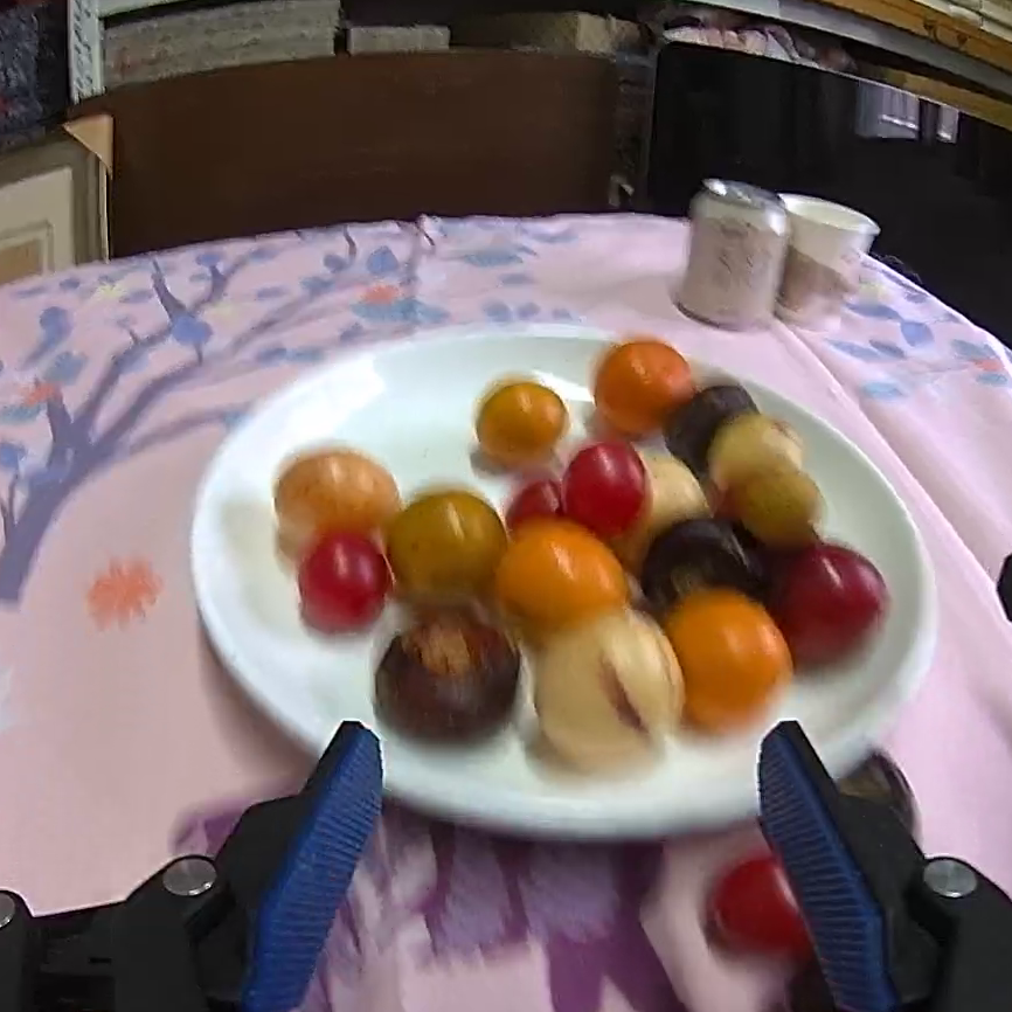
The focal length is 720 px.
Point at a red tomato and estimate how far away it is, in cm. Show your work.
Pixel: (341, 575)
Edge pixels: (345, 533), (345, 631)
Size in pixels = 631 - 533 = 98 px
Actual size ~ 3.0 cm
Distance = focal length * actual size / size in pixels = 720 * 3.0 / 98 = 22.0 cm
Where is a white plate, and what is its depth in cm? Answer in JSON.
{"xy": [400, 401], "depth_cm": 30.8}
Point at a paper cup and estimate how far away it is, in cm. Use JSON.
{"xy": [827, 237], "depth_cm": 43.2}
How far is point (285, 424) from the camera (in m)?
0.265
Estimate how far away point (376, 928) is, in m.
0.160
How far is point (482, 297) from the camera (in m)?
0.449
